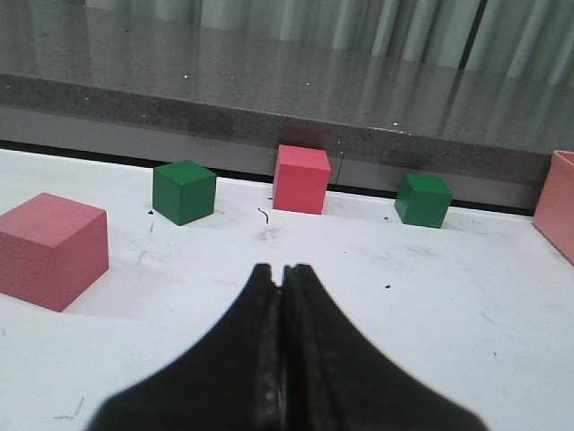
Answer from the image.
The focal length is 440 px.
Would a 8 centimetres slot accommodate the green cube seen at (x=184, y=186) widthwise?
Yes
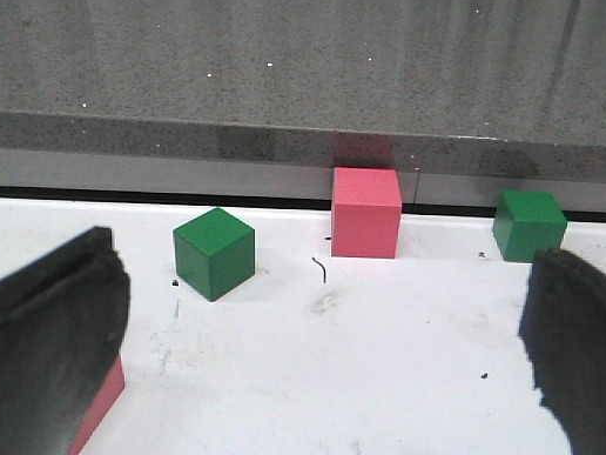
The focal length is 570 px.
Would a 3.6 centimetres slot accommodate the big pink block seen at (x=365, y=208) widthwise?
No
